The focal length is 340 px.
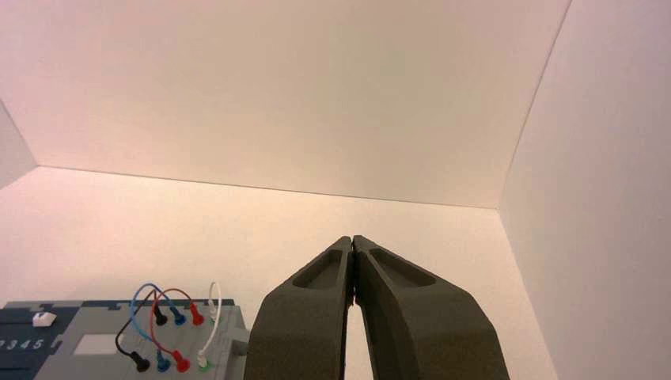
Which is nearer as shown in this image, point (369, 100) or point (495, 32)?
point (495, 32)

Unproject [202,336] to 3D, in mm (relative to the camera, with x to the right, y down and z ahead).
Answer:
(-154, 174, 402)

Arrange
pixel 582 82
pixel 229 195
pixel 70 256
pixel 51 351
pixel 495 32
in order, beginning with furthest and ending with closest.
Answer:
pixel 229 195 → pixel 70 256 → pixel 495 32 → pixel 582 82 → pixel 51 351

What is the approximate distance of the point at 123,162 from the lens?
79.2 centimetres

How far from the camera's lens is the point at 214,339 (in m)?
0.399

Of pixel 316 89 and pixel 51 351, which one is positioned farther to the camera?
pixel 316 89

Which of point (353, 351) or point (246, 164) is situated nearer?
point (353, 351)

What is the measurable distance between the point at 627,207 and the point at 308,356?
44.5cm

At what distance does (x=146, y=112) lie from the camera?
2.317 feet

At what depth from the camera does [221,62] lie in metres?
0.623

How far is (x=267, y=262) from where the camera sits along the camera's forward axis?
603 mm

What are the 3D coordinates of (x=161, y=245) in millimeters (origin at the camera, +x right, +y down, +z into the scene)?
(-320, 101, 633)

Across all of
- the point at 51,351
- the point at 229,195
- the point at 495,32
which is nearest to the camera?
the point at 51,351

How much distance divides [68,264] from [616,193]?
2.733ft

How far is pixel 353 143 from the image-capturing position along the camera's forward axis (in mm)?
677

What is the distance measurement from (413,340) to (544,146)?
583 millimetres

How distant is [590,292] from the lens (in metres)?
0.411

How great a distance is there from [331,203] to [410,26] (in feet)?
1.222

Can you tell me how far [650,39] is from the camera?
1.154 feet

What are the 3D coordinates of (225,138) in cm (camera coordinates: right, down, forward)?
(-22.3, -11.3, 71.5)

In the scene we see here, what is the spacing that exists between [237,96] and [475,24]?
1.431 ft

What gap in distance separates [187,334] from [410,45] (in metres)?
0.540

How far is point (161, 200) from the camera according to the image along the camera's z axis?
736mm
